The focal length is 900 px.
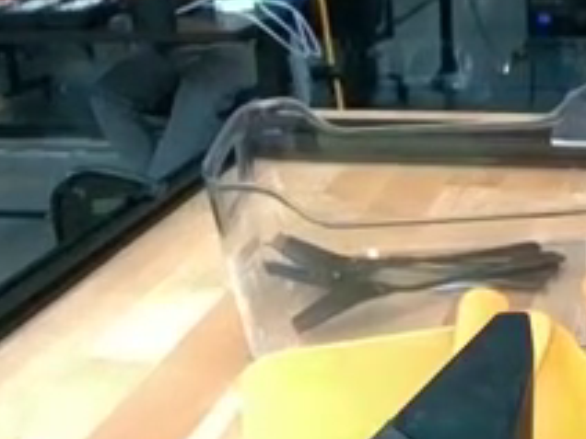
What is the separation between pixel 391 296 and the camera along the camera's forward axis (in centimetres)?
53.0

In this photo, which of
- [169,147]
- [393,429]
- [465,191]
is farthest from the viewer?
[169,147]

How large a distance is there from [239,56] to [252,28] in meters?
0.261

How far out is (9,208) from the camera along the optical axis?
3446 millimetres

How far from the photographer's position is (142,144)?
2796mm

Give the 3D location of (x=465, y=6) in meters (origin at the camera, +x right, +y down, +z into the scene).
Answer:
(0.666, -0.825, 3.398)

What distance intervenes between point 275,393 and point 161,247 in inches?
12.39

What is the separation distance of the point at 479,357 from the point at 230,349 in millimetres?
423

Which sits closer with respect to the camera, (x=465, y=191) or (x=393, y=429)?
(x=393, y=429)

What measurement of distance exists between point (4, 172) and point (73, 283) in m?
3.380

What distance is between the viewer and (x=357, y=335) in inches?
19.86

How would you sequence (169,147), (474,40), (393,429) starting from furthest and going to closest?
(474,40)
(169,147)
(393,429)

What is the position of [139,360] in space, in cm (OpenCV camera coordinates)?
(-7.8, 7.5, 50.8)

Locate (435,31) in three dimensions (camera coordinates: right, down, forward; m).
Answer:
(0.561, -0.742, 3.488)

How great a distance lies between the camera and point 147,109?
278.1 centimetres

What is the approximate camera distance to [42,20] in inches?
89.11

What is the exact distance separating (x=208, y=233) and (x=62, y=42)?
5.695 ft

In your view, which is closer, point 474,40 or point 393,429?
point 393,429

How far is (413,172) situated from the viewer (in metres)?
0.755

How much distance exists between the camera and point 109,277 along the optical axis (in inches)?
24.22

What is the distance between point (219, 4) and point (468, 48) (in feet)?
4.836

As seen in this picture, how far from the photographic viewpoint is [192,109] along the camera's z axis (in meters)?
2.577

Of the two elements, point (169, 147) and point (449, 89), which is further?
point (449, 89)
